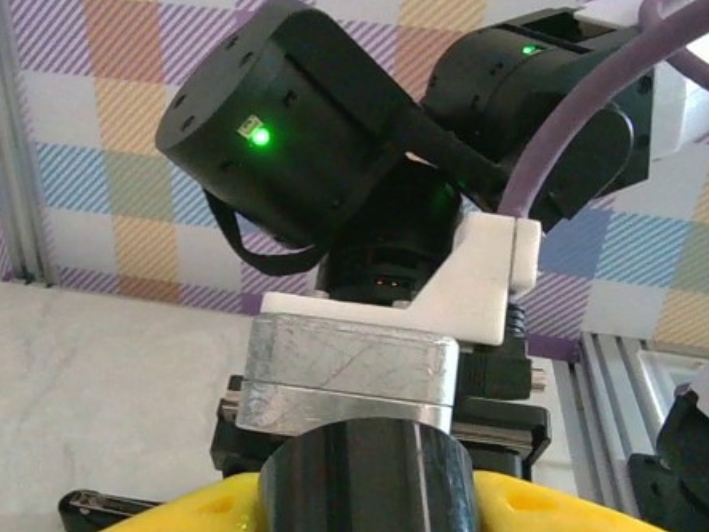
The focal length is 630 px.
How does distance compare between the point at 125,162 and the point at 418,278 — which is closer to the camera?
the point at 418,278

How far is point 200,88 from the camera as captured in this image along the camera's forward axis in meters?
0.21

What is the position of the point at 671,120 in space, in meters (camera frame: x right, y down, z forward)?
(0.121, -0.055, 0.237)

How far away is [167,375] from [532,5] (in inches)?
21.00

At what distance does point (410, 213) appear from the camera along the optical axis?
23.2 cm

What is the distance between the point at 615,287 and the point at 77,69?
2.263 feet

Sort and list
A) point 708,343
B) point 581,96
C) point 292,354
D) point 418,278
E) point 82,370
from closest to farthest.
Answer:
point 292,354 → point 581,96 → point 418,278 → point 82,370 → point 708,343

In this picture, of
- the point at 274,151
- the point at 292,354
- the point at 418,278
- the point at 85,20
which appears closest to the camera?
the point at 292,354

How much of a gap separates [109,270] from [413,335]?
2.698 ft

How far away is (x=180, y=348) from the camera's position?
0.70m

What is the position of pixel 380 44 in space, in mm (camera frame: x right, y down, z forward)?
(28, -237, 674)

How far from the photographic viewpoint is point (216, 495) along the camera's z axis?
8.2 centimetres

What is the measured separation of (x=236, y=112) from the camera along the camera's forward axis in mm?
188

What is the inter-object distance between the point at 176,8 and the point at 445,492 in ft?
2.37

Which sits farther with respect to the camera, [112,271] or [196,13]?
[112,271]

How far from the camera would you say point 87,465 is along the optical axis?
0.55 m

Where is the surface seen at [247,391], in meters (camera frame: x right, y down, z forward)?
(-0.021, 0.025, 0.124)

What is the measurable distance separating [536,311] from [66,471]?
0.55m

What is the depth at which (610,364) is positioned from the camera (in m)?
0.73

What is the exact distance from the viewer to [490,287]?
133 mm

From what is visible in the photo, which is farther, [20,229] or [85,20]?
[20,229]

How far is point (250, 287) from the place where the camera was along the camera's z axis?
0.84m

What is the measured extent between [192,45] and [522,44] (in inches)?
21.76
